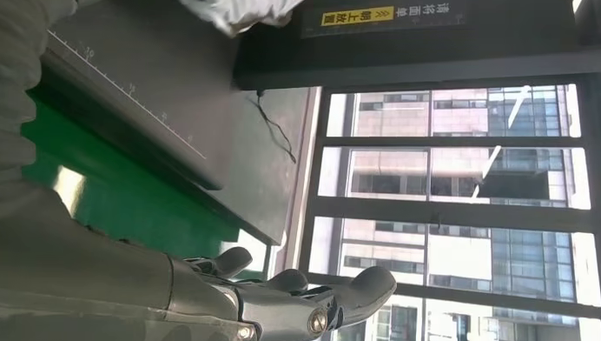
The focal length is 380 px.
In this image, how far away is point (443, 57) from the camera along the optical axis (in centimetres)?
43.5

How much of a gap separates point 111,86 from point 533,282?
2.70m

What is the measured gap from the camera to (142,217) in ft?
1.57

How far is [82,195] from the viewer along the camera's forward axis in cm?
39.2

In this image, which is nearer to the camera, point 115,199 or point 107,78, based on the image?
point 107,78

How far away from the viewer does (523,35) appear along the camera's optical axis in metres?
0.42

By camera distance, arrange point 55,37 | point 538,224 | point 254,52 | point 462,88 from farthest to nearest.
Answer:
1. point 462,88
2. point 538,224
3. point 254,52
4. point 55,37

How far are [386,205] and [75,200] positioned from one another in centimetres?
249.3

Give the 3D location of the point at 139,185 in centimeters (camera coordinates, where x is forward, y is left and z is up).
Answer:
(46.7, 20.4, -1.9)

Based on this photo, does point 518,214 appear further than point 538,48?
Yes

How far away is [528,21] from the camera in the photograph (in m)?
0.42

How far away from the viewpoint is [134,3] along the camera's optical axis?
0.34m

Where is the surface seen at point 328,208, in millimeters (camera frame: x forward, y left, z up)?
(2879, -214, -293)

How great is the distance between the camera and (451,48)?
43.6cm

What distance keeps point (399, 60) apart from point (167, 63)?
264 mm

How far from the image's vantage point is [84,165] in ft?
1.28

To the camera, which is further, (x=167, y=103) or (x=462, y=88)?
(x=462, y=88)

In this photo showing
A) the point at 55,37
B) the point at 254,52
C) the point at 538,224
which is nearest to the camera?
the point at 55,37

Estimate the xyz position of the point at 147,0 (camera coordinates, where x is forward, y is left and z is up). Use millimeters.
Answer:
(354, 146, 161)

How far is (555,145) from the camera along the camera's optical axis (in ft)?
8.58

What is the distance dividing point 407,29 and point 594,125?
268.6 centimetres

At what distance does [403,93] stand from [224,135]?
301.2 cm

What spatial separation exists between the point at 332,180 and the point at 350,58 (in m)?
2.60
